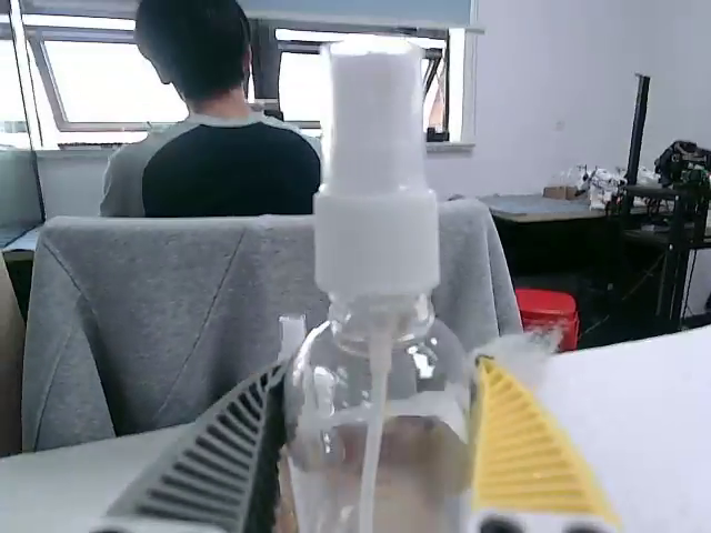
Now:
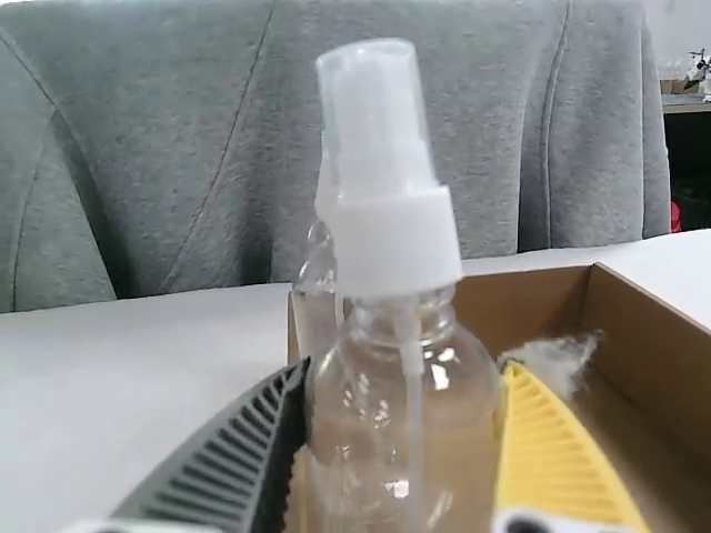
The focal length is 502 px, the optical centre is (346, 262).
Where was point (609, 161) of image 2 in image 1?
[473, 314]
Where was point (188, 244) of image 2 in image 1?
[174, 388]
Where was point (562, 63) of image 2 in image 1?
hidden
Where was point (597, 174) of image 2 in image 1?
[466, 323]
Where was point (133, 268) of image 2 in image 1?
[131, 407]
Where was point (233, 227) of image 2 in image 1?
[209, 373]
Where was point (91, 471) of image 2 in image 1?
out of view
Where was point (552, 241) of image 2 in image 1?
hidden
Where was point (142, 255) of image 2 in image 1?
[139, 398]
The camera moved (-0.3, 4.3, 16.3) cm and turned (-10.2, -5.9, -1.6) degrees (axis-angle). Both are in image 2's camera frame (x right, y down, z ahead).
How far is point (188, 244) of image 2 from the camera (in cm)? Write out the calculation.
Match in image 1: (174, 388)
Lens distortion: small
With the camera's turn undone = (174, 388) rotated by (10.2, 5.9, 1.6) degrees = (232, 290)
Disparity in y = 290 - 244 = 46 px
Pixels from centre = 290 - 262 = 28 px
Depth = (focal length × move down - pixels from centre × move ahead) / disparity = (502 × 4.3 - 28 × 16.3) / 46 = (2158.6 - 456.4) / 46 = 1702.2 / 46 = 37.0 cm
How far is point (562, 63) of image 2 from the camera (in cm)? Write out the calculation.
Match in image 1: hidden, so can't triangulate
Depth ≈ 36.8 cm
